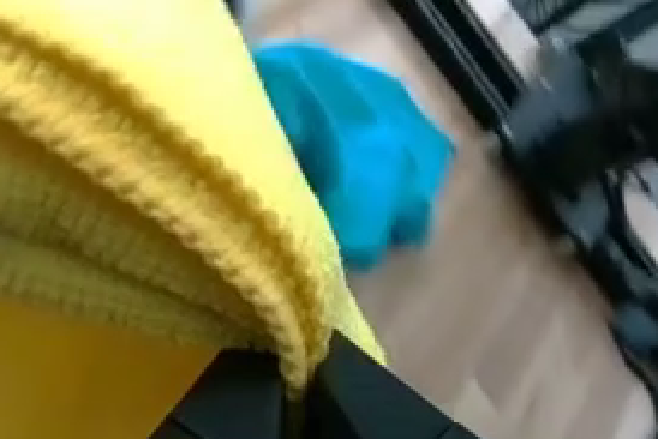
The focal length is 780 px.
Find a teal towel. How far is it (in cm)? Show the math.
Position in the image: (371, 147)
Opposite edges: (326, 49), (416, 242)
Size in pixels = sqrt((416 - 326)^2 + (242 - 49)^2) = 213 px
Physical size: about 14.3 cm
Distance = focal length * physical size / size in pixels = 780 * 14.3 / 213 = 52.4 cm
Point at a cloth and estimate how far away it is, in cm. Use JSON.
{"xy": [22, 224], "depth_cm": 9.3}
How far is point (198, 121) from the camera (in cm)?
9.0
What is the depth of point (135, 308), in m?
0.10
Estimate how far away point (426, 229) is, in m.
0.53
